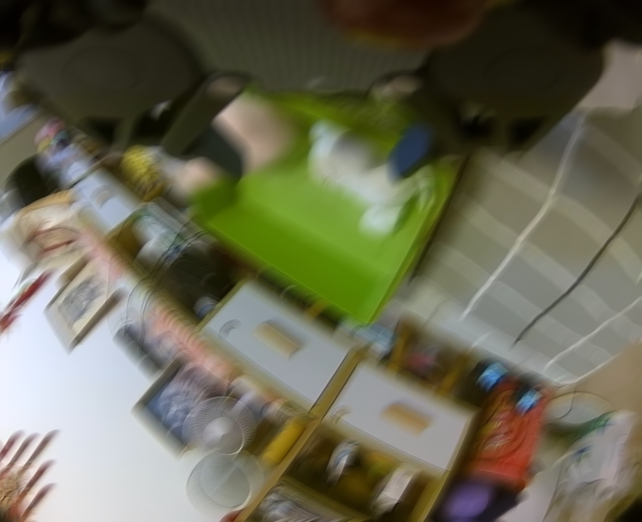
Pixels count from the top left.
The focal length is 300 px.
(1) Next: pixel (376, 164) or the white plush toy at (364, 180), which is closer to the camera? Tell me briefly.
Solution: Pixel (376, 164), by the look of it.
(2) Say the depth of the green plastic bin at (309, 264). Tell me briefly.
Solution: Roughly 13.8 in from the viewpoint.
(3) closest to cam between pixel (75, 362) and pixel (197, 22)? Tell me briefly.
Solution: Pixel (197, 22) is nearer.
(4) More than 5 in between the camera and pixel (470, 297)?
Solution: yep
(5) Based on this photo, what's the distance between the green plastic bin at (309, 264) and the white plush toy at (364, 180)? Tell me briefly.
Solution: It's about 6.4 in.
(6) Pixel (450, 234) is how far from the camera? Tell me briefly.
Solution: Estimated at 9.8 in.
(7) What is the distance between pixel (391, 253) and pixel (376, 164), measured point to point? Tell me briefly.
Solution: Estimated: 6.1 in.
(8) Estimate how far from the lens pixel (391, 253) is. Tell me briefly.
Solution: About 12.1 in from the camera.
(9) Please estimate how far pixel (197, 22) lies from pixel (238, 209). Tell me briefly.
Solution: About 14.3 in, straight-line.
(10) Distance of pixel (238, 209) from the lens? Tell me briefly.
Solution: 15.4 in from the camera.
